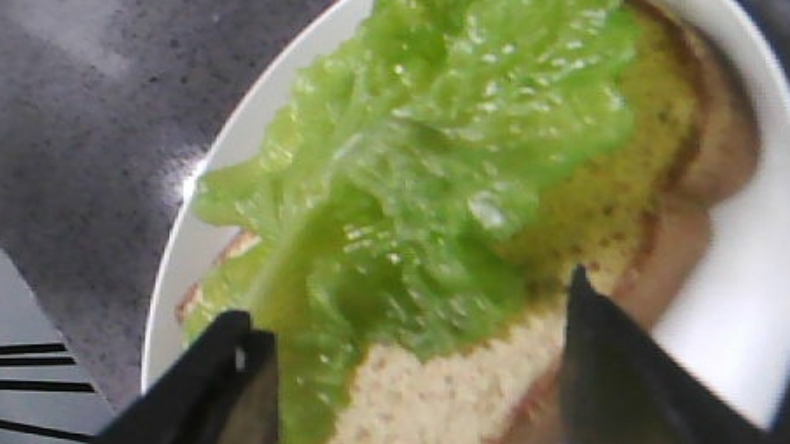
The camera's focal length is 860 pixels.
Question: Is the gap between the fingertips and the lettuce near (437, 135) smaller than 3.7cm?
Answer: No

